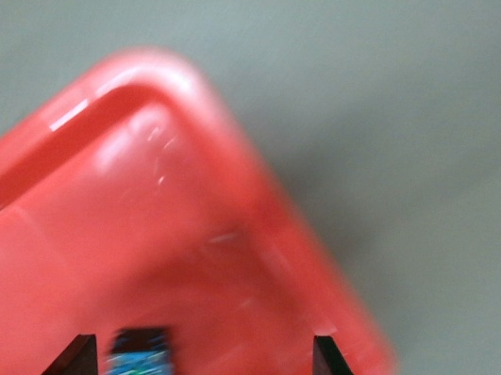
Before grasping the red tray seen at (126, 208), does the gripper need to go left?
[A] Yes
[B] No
A
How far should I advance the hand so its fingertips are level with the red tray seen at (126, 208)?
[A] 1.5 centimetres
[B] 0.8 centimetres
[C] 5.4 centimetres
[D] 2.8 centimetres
C
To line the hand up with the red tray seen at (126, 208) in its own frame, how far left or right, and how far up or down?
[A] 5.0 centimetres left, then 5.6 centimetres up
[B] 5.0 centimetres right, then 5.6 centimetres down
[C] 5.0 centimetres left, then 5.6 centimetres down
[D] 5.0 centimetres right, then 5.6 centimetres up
A
